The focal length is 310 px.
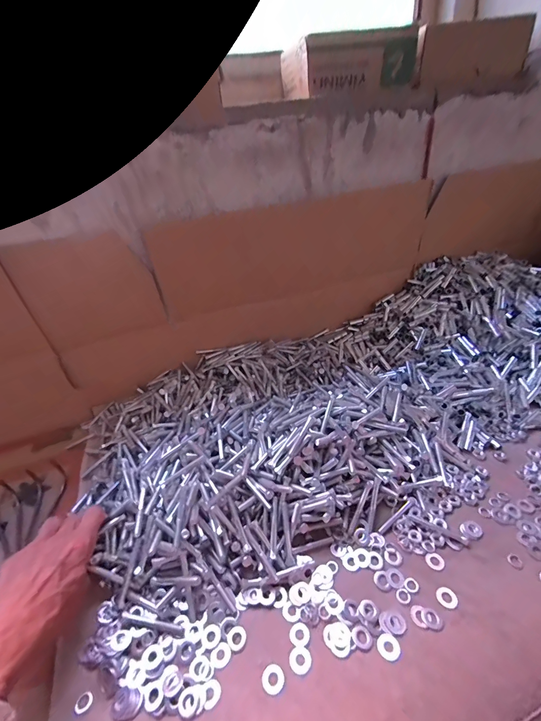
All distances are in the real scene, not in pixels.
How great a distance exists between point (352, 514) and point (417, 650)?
0.12m

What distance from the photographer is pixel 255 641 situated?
266mm

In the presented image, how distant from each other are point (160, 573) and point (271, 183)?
531 millimetres

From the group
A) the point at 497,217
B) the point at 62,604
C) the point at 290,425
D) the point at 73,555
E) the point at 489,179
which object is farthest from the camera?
the point at 497,217

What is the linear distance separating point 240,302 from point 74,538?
0.42m

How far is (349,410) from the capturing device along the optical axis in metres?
0.40

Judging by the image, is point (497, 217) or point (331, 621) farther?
point (497, 217)

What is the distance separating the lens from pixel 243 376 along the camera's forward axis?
1.733ft

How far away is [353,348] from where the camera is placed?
0.59 m

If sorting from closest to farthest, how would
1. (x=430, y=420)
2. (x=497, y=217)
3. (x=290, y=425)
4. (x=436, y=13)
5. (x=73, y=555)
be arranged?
1. (x=73, y=555)
2. (x=290, y=425)
3. (x=430, y=420)
4. (x=436, y=13)
5. (x=497, y=217)

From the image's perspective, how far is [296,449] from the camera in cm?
34.6

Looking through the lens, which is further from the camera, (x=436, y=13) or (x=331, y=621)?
(x=436, y=13)

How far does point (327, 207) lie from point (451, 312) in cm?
29.1

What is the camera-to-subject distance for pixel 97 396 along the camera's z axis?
1.757ft

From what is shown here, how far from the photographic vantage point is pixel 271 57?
51.1cm

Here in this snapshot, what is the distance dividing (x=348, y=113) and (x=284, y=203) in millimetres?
154

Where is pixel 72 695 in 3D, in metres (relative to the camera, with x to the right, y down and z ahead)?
(-0.160, 0.271, 0.247)

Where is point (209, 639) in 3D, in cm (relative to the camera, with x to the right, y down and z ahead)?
(-5.4, 24.8, 27.1)

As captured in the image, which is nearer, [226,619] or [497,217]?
[226,619]

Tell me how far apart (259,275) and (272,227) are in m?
0.09

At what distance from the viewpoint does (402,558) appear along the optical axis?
1.006 ft

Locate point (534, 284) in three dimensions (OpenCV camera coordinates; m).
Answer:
(0.480, -0.138, 0.555)

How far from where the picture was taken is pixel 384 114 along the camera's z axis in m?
0.47
